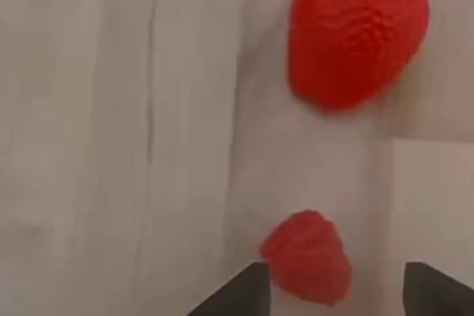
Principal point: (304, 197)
- Please provide the x, y, z coordinates, in inches, of the small red raspberry in a frame centered at the closed fingertips of the gripper and aligned with the camera (x right, y down, z forward).
= (-0.4, -0.1, 0.8)
